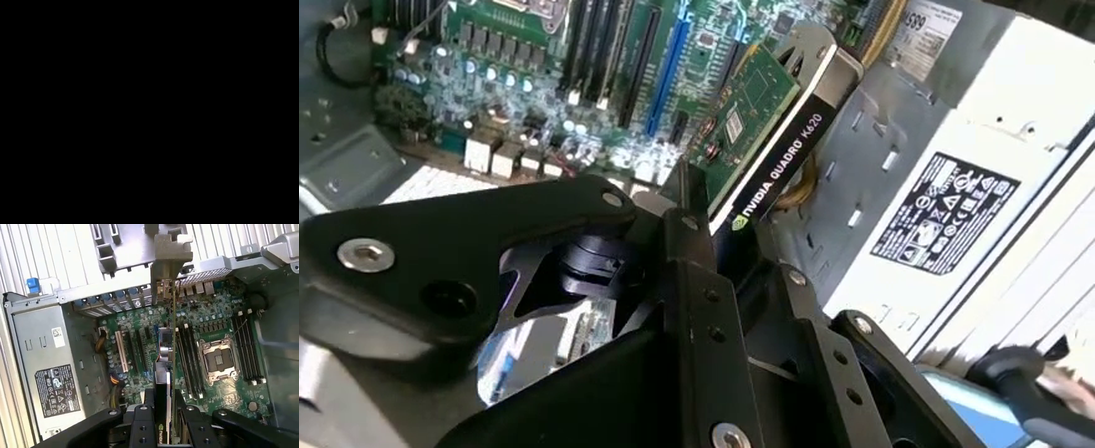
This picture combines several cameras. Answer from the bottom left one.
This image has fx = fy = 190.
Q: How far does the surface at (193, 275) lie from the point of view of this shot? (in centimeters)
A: About 24.5cm from the camera.
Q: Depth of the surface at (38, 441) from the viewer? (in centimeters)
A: Somewhere near 24.8cm.
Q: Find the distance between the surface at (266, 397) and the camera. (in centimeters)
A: Roughly 39.1cm.
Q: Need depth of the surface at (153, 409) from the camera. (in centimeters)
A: Approximately 12.0cm.
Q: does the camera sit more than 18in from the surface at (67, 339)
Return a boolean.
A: false
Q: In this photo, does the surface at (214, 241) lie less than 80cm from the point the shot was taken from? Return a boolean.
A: true
